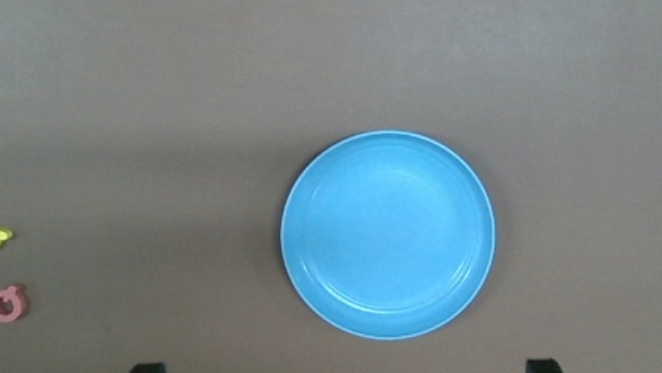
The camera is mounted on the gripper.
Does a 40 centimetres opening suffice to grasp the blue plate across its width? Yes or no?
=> Yes
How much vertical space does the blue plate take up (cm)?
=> 1.8 centimetres
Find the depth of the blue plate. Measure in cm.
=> 57.6 centimetres
